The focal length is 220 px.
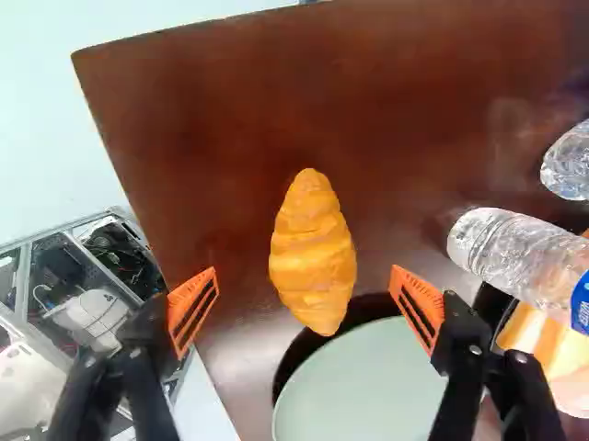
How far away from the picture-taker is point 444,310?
0.123 meters

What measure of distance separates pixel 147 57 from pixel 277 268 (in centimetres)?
16.6

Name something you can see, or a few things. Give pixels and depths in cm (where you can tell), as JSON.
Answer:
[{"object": "dark brown wooden table", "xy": [185, 110], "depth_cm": 15.5}, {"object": "round pale green plate", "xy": [363, 387], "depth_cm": 25.2}, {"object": "clear plastic bottle", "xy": [502, 249]}]

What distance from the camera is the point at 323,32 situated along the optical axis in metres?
0.153

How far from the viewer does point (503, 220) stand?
176 millimetres

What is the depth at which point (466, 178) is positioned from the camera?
20.1cm

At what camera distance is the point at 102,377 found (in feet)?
0.324

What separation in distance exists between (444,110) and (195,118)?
19.5cm

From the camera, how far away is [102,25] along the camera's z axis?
0.693 meters

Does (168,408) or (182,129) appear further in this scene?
(182,129)

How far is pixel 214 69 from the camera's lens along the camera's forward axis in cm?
15.0

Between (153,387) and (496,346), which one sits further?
(496,346)

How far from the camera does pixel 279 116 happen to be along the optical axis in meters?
0.164

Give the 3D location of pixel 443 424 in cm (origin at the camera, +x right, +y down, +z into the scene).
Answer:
(5.1, 7.1, 7.9)

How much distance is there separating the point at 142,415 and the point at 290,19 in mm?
229

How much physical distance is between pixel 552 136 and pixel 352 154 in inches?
7.81

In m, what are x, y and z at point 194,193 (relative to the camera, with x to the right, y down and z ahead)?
(-0.084, -0.027, 0.171)
